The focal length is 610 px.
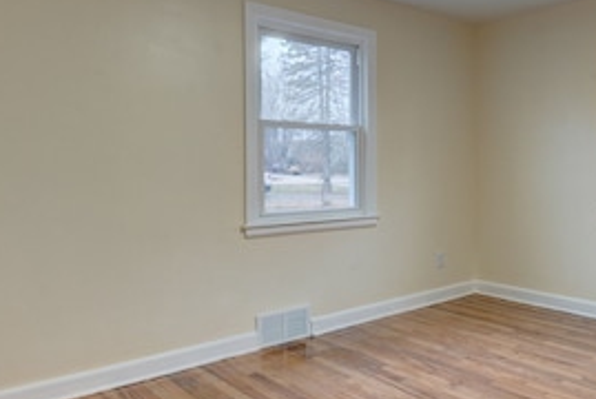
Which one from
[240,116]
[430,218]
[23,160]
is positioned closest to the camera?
[23,160]

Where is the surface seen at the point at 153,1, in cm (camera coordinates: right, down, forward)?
(-72, -106, 347)

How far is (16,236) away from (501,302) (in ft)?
10.7

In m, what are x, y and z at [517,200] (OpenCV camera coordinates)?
(1.75, 0.01, 4.62)

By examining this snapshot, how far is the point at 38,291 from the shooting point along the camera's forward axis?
326 cm

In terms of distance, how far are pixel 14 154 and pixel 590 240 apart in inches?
137

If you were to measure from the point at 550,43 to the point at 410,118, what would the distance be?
120cm

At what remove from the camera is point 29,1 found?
316 cm

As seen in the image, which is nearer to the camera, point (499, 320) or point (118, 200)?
point (118, 200)

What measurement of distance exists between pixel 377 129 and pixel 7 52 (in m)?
2.22

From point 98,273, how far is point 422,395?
1.71m

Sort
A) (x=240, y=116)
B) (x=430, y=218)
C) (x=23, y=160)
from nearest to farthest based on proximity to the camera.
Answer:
(x=23, y=160)
(x=240, y=116)
(x=430, y=218)

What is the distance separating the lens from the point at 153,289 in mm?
3568

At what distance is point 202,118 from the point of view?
144 inches

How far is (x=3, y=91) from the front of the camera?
3.12 m

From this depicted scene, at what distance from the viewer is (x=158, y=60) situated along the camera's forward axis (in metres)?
3.50

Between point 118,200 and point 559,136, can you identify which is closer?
point 118,200

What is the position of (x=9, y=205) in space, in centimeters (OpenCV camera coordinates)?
(-123, 1, 317)

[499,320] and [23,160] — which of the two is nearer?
[23,160]

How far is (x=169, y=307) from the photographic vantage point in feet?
11.9

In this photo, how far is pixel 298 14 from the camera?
3.94m

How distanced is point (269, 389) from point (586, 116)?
2.75 metres

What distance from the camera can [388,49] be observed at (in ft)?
14.4
